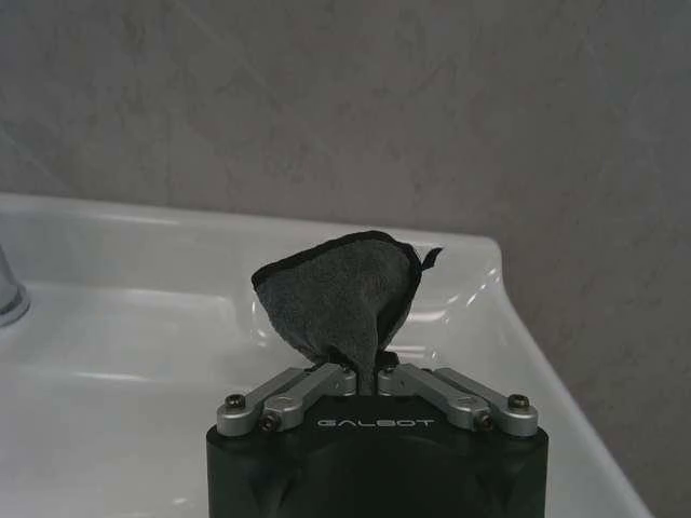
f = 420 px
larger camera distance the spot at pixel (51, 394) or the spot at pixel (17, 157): The spot at pixel (17, 157)
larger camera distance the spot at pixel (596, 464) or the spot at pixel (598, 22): The spot at pixel (598, 22)
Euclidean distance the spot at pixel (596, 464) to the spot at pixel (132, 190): 36.3 centimetres
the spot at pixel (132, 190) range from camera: 33.5 centimetres
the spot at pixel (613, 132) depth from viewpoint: 34.0 centimetres
